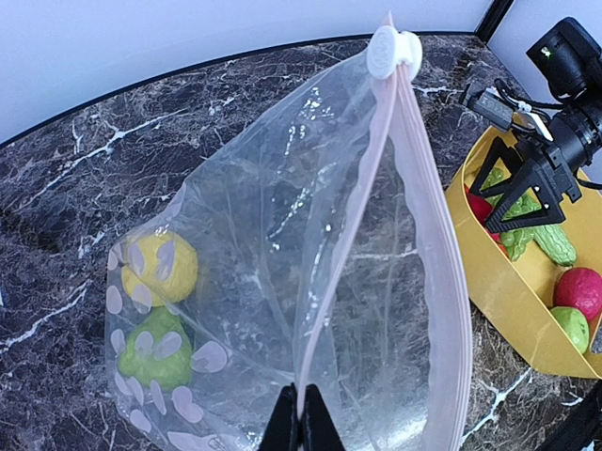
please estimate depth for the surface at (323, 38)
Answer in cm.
Approximately 50.2 centimetres.
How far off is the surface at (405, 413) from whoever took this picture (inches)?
Roughly 11.6 inches.
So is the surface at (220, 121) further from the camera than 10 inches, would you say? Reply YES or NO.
YES
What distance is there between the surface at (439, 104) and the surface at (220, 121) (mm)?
Somewhere around 340 millimetres.
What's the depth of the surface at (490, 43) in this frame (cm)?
It's 60.1 centimetres away.
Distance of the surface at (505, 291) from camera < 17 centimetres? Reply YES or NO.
NO
